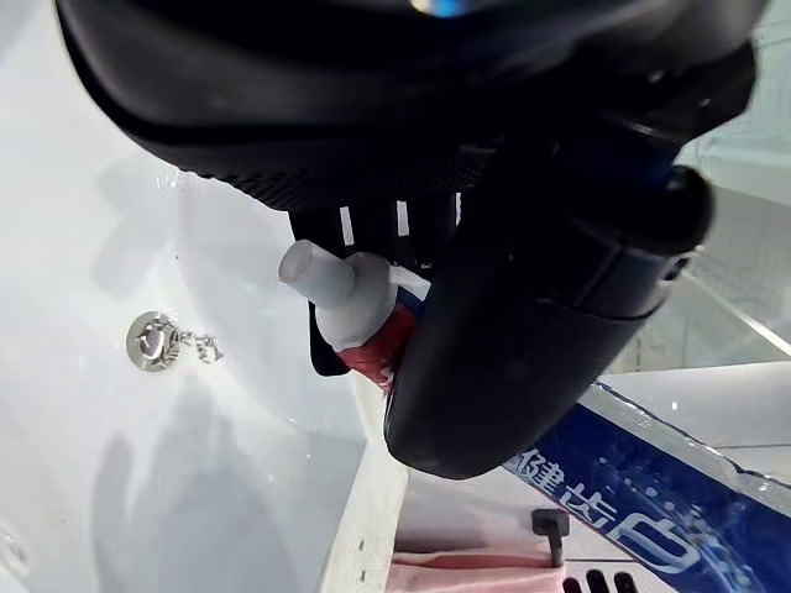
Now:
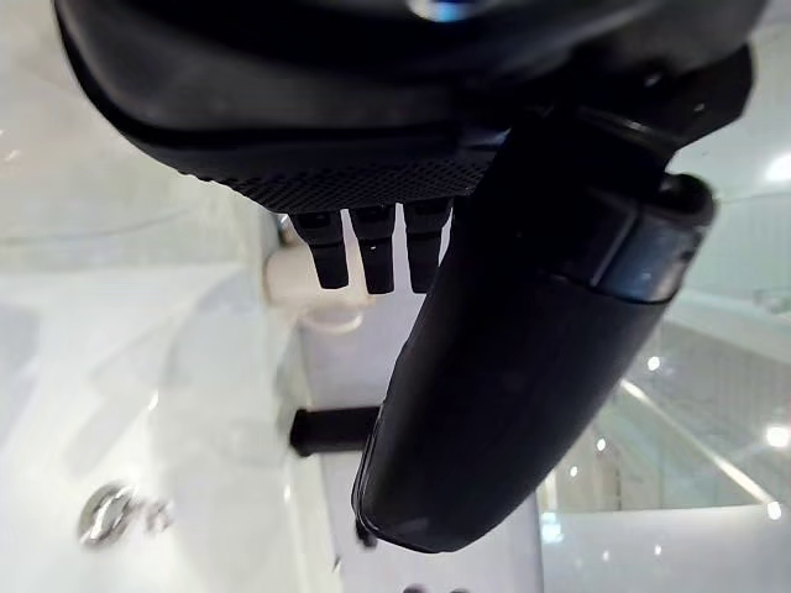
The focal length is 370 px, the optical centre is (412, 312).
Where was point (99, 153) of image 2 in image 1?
out of view
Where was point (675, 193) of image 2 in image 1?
on the gripper
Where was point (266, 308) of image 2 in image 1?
hidden
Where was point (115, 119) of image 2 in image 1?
on the gripper
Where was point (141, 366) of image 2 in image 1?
hidden
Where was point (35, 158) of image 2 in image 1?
out of view
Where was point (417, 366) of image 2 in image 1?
on the gripper
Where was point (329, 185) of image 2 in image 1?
on the gripper
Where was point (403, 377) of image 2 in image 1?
on the gripper
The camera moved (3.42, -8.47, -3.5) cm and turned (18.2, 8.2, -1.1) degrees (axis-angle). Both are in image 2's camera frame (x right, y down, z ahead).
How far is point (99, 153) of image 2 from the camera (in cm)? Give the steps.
Same point in image 1: out of view, so can't triangulate
Depth ~ 24.8 cm
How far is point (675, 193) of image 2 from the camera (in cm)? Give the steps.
Same point in image 1: it moves with the camera, so can't triangulate
Depth ~ 5.3 cm
